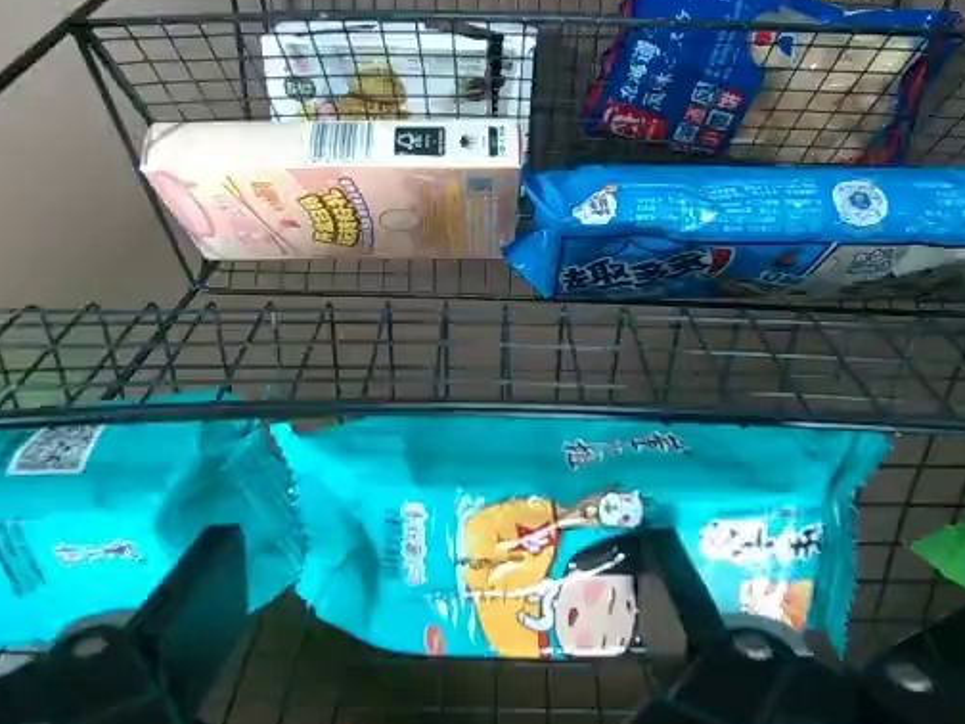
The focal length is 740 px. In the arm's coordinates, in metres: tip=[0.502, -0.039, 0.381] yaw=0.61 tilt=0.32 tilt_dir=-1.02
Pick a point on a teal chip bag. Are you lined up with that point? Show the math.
Teal chip bag: pixel (466, 535)
Where the gripper would land: (446, 540)
Offset right in the picture ≈ 0.004 m
Offset up in the picture ≈ 0.004 m
Picture right, in the arm's axes = (cos(yaw), sin(yaw)) = (cos(0.61), sin(0.61)) = (0.820, 0.573)
Picture up, in the arm's axes = (-sin(yaw), cos(yaw)) = (-0.573, 0.820)
Move = offset right × picture right + offset up × picture up = 0.004 × (0.820, 0.573) + 0.004 × (-0.573, 0.820) = (0.001, 0.006) m
New position = tip + move = (0.502, -0.039) + (0.001, 0.006) = (0.503, -0.033) m
Length of the move = √(0.001² + 0.006²) = 0.006 m
Lined up (within 0.02 m)? 0.006 < 0.02, so yes
